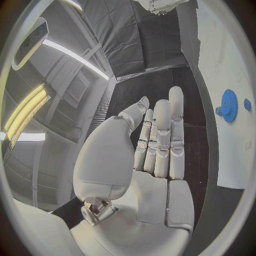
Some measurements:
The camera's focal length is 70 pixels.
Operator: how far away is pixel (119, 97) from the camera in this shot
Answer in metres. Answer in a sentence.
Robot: The z-distance from the camera to pixel (119, 97) is 1.307 m.
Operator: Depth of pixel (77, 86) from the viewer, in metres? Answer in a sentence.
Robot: Pixel (77, 86) sits 1.588 m from the camera.
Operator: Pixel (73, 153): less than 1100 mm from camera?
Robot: No
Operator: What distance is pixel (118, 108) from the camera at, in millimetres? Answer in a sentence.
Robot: The z-distance from the camera to pixel (118, 108) is 1241 mm.
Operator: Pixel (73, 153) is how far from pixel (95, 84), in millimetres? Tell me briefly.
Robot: Straight-line distance, pixel (95, 84) to pixel (73, 153): 1759 mm.
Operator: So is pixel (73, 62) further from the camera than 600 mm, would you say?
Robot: Yes
